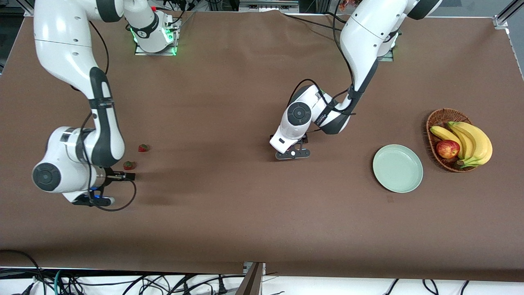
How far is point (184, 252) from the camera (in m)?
0.978
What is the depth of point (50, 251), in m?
0.980
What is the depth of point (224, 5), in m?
2.322
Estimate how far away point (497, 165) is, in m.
1.092
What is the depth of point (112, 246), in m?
0.986
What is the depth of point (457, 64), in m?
1.239
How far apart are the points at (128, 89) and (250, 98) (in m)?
0.552
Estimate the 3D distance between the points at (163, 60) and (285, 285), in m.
1.089
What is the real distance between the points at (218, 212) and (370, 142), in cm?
68.1
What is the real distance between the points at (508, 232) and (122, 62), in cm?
174.7
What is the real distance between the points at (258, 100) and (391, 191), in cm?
65.8
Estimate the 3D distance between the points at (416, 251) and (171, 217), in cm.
92.0
